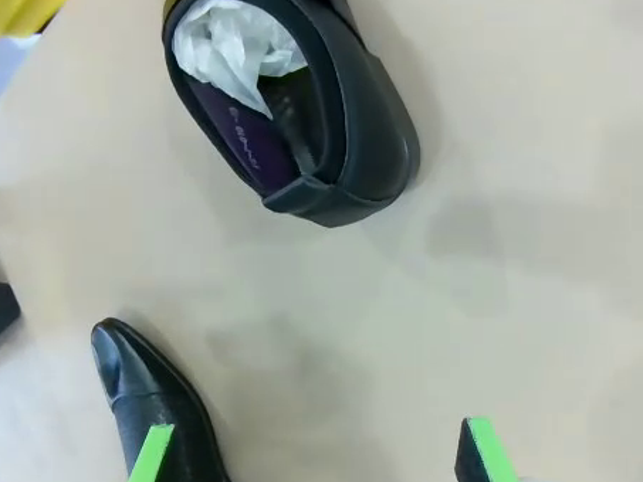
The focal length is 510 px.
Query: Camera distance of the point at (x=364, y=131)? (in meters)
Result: 0.220 meters.
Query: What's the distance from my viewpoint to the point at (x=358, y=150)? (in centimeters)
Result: Around 21.7 centimeters.
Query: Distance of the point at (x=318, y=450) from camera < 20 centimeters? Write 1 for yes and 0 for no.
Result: 0
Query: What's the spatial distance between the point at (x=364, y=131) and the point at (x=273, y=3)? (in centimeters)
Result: My estimate is 6.9 centimeters.
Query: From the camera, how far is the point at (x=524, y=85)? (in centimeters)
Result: Roughly 24.3 centimeters.
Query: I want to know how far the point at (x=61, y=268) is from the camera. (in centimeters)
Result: Roughly 44.6 centimeters from the viewpoint.
